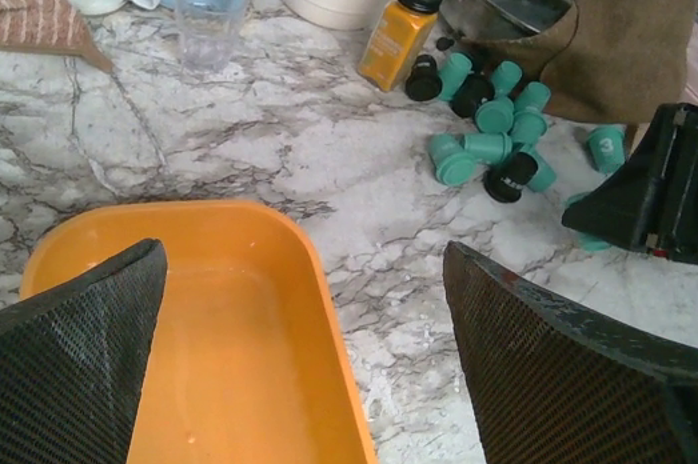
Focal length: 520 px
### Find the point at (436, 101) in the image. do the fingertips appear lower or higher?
lower

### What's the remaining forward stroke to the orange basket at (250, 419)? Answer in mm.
11 millimeters

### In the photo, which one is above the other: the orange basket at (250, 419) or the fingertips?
the fingertips

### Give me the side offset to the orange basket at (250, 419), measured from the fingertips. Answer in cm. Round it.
left 3 centimeters

